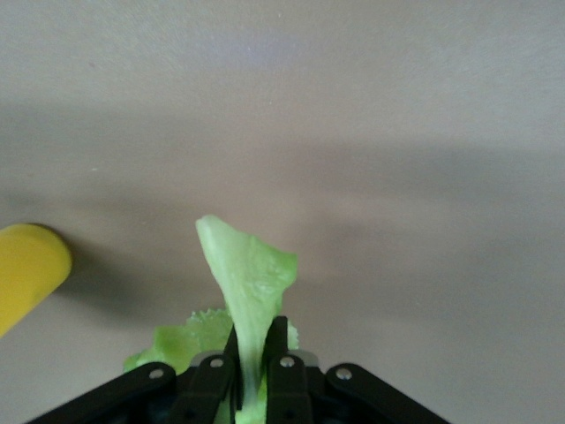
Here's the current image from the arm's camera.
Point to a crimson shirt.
This image doesn't seem to have a crimson shirt in it.
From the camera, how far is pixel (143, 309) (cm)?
The camera is 22.1 centimetres from pixel (143, 309).
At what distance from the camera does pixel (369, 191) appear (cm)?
19.7 centimetres or so.
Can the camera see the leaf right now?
Yes
